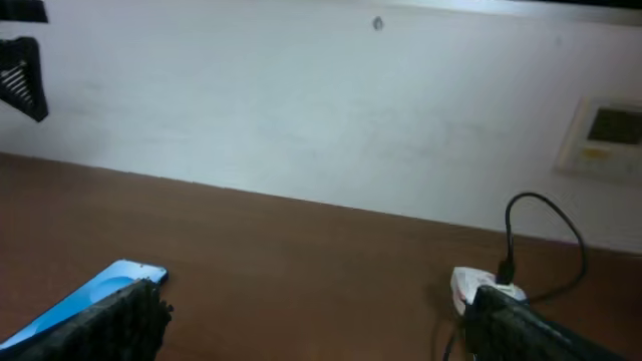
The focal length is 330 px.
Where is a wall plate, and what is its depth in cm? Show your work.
Position in the image: (607, 130)
Endpoints: (598, 177), (605, 98)
Apparent size = √((605 - 598)² + (177 - 98)²) = 79 px
Actual size ≈ 13.5 cm
Depth = focal length · actual size / apparent size = 330 · 13.5 / 79 = 56.4 cm
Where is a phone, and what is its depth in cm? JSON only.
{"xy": [90, 291], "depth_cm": 35.5}
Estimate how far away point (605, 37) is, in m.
0.499
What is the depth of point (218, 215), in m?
0.565
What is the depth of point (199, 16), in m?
0.574
